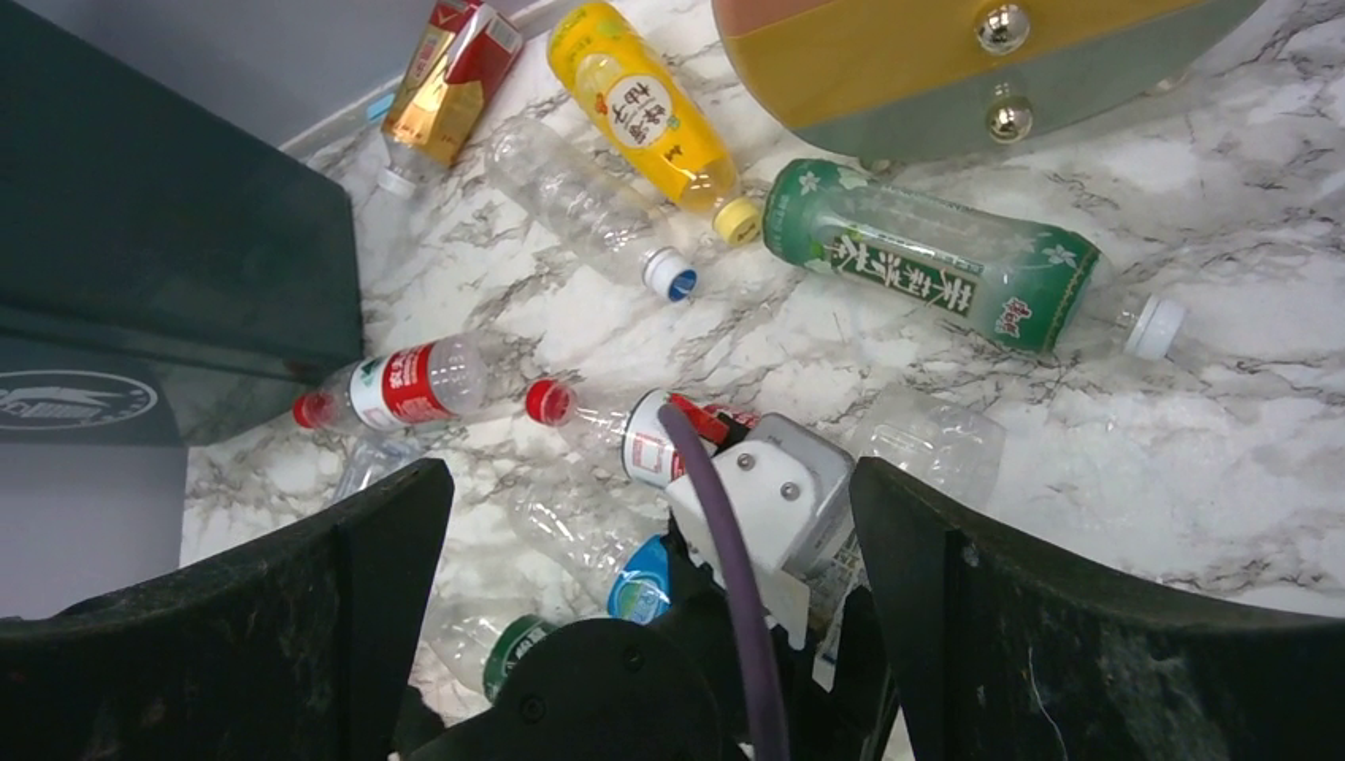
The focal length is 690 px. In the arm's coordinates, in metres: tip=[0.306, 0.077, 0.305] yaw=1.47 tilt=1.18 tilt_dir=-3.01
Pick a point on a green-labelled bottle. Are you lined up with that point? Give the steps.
Green-labelled bottle: at (1011, 276)
Where the gripper would land if lowered vertically: (772, 494)
Offset right in the image ≈ 0.071 m
Offset up in the image ≈ 0.112 m
Image right, in the arm's axes = (cos(yaw), sin(yaw)) = (cos(1.47), sin(1.47)) = (0.101, 0.995)
Image up, in the arm's axes = (-sin(yaw), cos(yaw)) = (-0.995, 0.101)
Move = offset right × image right + offset up × image up = 0.071 × (0.101, 0.995) + 0.112 × (-0.995, 0.101) = (-0.104, 0.082) m
Target = tip + move = (0.306, 0.077) + (-0.104, 0.082) = (0.202, 0.159) m
Length of the move = √((-0.104)² + 0.082²) = 0.132 m
Lined up (within 0.02 m)? 0.132 ≥ 0.02, so no
